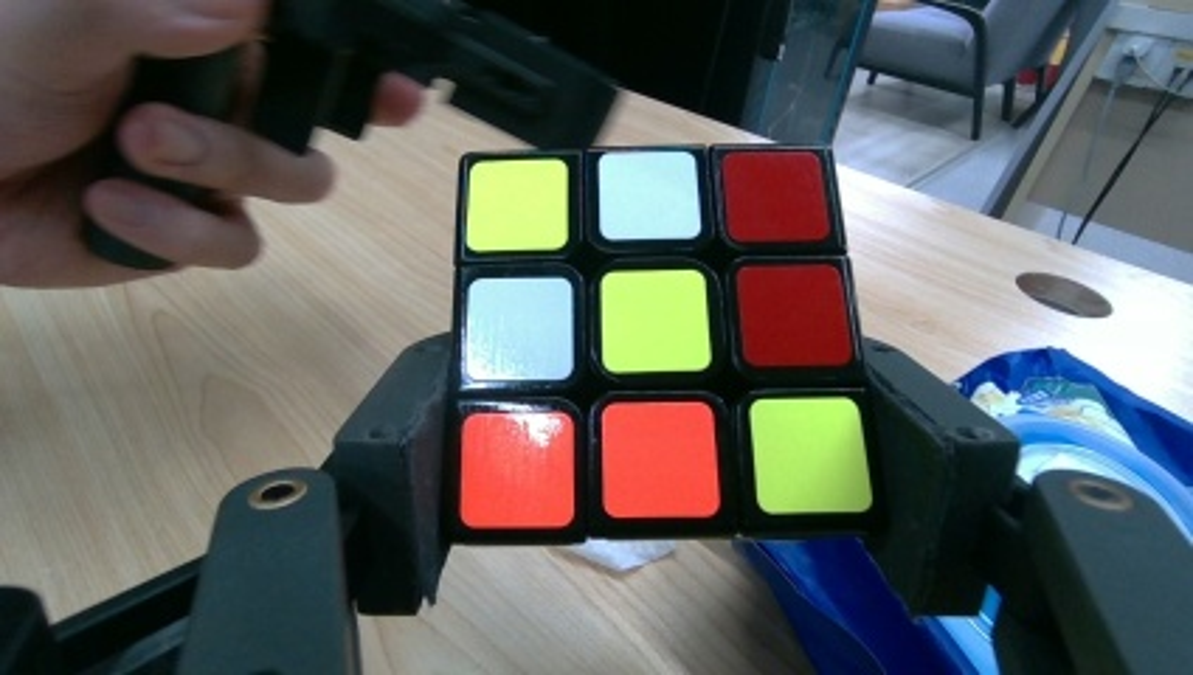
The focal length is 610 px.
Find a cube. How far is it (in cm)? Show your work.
Location: (659, 338)
Endpoints: (453, 348), (860, 338)
Apparent size = √((860 - 453)² + (348 - 338)²) = 407 px
Physical size ≈ 5.7 cm
Distance = focal length × physical size / apparent size = 610 × 5.7 / 407 = 8.5 cm
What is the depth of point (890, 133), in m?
2.775
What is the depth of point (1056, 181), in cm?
131.6
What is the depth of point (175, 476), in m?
0.206
